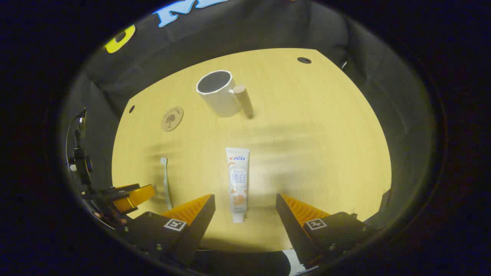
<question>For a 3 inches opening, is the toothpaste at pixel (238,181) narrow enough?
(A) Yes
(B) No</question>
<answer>A</answer>
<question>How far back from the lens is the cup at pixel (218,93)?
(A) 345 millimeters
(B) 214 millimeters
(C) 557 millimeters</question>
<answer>B</answer>
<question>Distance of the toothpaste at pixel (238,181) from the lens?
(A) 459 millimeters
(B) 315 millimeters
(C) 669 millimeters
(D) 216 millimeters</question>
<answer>D</answer>
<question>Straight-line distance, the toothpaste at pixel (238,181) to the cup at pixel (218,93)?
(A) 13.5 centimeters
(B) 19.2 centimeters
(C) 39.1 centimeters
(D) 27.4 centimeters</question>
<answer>B</answer>
